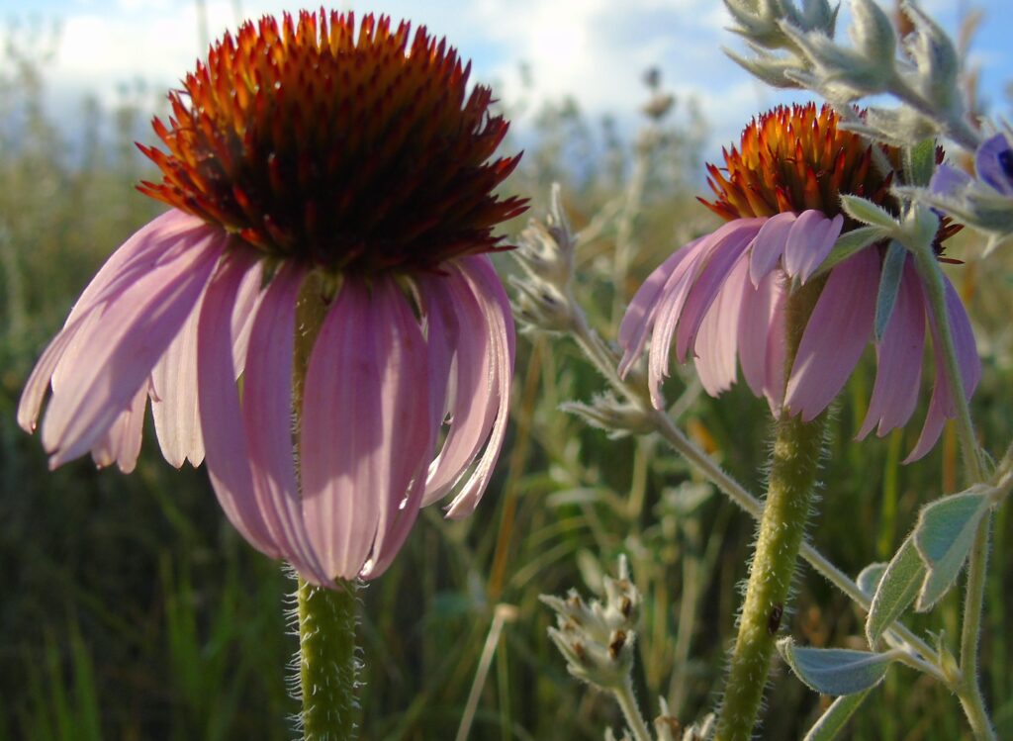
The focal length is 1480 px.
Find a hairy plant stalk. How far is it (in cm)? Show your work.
Pixel: (728, 483)
Endpoints: (567, 300), (947, 684)
Apparent size = sqrt((947 - 567)^2 + (684 - 300)^2) = 540 px
Real size ≈ 5.0 cm
Depth = focal length * real size / apparent size = 1480 * 5.0 / 540 = 13.7 cm
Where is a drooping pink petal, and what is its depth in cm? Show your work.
Pixel: (276, 424)
Endpoints: (272, 279), (303, 577)
Apparent size = sqrt((303 - 272)^2 + (577 - 279)^2) = 300 px
Real size ≈ 2.4 cm
Depth = focal length * real size / apparent size = 1480 * 2.4 / 300 = 11.8 cm
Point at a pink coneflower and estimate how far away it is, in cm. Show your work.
Pixel: (294, 246)
Endpoints: (249, 538), (371, 19)
Apparent size = sqrt((371 - 249)^2 + (538 - 19)^2) = 533 px
Real size ≈ 4.5 cm
Depth = focal length * real size / apparent size = 1480 * 4.5 / 533 = 12.5 cm
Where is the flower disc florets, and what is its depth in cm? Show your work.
Pixel: (336, 144)
Endpoints: (157, 120), (506, 174)
Apparent size = sqrt((506 - 157)^2 + (174 - 120)^2) = 353 px
Real size ≈ 3.1 cm
Depth = focal length * real size / apparent size = 1480 * 3.1 / 353 = 13.0 cm
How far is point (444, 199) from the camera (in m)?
0.13
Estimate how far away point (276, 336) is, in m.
0.12
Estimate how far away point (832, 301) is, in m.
0.13
